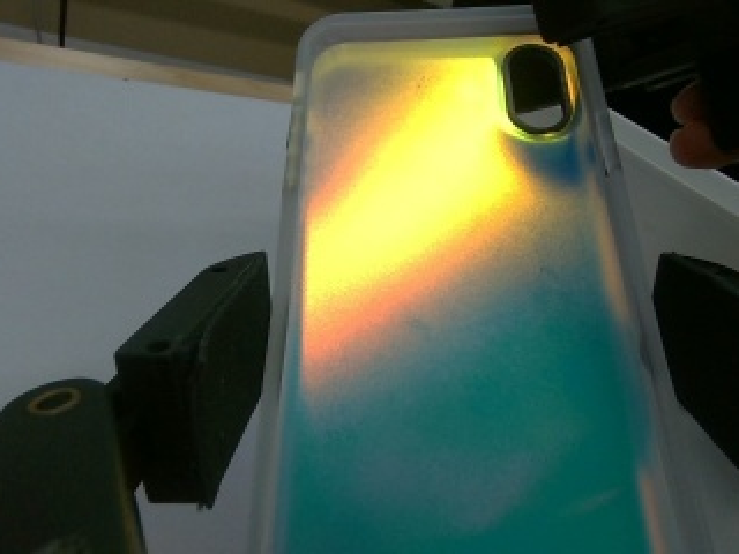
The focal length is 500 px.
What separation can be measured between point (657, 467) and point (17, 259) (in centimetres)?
20.7

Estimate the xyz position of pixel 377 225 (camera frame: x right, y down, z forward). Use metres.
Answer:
(0.002, -0.010, 0.094)

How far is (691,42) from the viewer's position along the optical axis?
0.473ft

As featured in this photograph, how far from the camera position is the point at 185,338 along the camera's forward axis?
0.069 m

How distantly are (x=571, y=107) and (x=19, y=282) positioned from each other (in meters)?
0.182

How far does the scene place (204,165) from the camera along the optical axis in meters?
0.287

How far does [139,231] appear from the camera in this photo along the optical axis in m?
0.222

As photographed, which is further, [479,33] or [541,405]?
[479,33]

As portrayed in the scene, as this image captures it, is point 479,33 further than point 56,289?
No

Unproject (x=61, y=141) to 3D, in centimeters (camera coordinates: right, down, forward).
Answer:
(-15.1, -6.6, 25.7)

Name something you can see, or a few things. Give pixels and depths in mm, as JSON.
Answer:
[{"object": "case", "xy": [463, 322], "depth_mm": 84}]

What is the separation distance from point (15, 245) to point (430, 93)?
0.168m

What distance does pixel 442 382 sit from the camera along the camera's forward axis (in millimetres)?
81

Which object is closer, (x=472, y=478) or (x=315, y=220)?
(x=472, y=478)

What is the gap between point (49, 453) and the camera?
5.9 centimetres

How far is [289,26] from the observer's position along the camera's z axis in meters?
1.511

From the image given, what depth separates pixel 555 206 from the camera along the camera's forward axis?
0.300 feet

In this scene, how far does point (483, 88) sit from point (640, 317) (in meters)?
0.058
